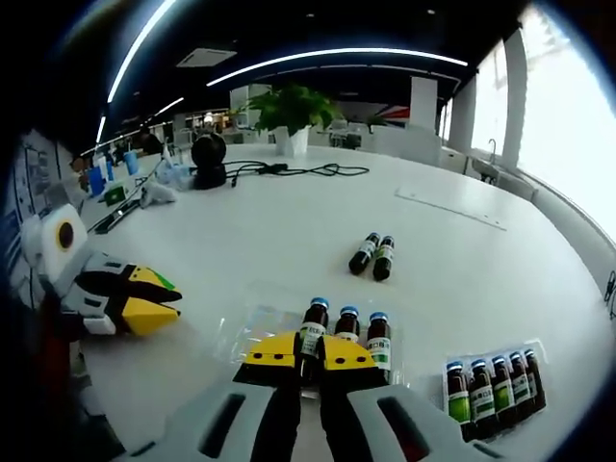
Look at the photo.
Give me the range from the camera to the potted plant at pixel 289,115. 26.3 in.
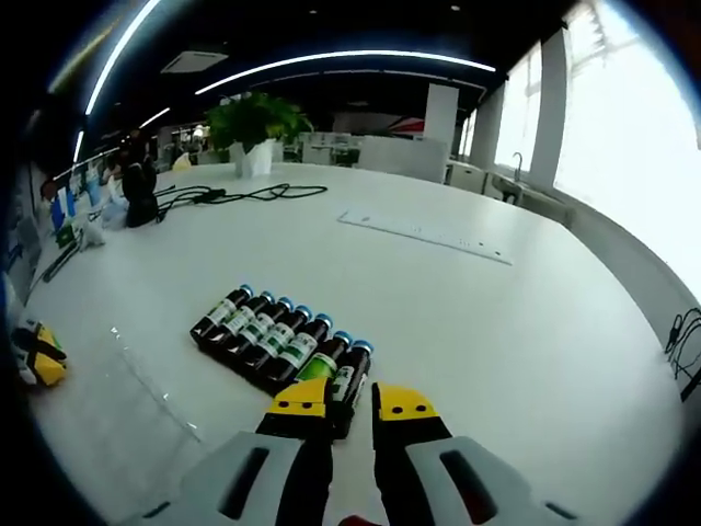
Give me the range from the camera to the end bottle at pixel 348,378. 4.9 in.
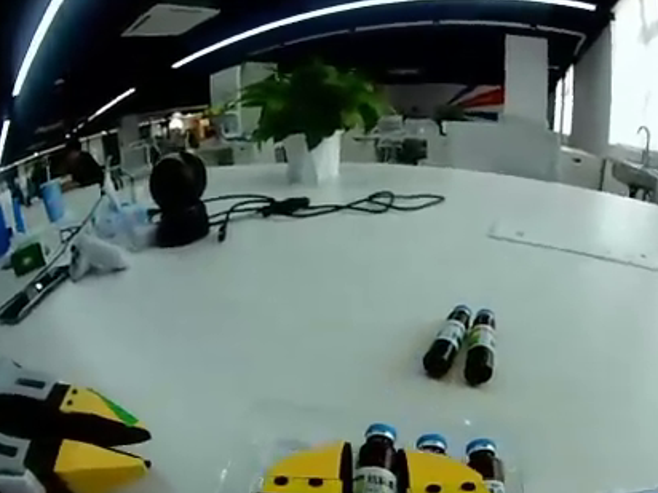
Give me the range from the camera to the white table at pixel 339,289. 12.6 in.
